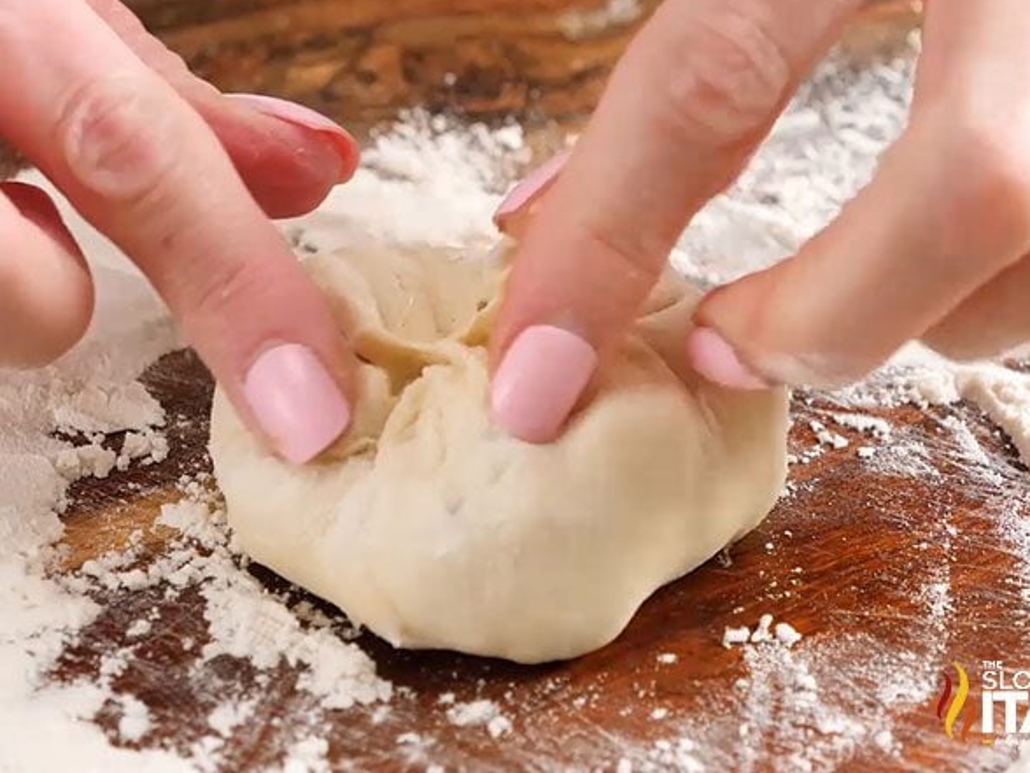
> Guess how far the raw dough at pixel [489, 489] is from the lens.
About 28.6 centimeters
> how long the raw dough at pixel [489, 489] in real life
About 7.3 centimeters
